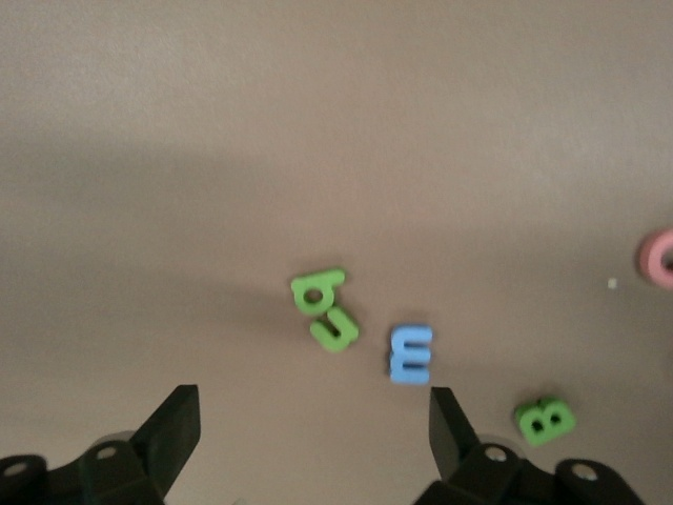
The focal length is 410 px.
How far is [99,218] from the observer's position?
0.808ft

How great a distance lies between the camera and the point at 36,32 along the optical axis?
22.5 centimetres

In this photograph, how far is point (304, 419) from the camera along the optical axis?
0.27 meters

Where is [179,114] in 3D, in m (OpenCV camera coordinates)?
(-0.091, -0.081, 0.230)

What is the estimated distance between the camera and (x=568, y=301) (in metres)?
0.24

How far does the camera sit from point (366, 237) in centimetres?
24.0

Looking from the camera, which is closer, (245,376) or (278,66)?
(278,66)

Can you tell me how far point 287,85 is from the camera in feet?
0.73

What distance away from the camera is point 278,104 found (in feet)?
0.74

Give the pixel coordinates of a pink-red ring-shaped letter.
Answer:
(661, 258)

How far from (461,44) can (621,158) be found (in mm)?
109

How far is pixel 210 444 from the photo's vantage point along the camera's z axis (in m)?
0.28

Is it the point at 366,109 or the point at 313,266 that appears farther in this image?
the point at 313,266

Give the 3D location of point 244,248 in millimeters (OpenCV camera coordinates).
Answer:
(-57, -5, 246)

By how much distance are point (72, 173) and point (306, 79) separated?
15.0cm

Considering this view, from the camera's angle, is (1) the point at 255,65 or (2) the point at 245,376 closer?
(1) the point at 255,65

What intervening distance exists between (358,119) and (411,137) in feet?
0.10

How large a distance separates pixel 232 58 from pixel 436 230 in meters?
0.15
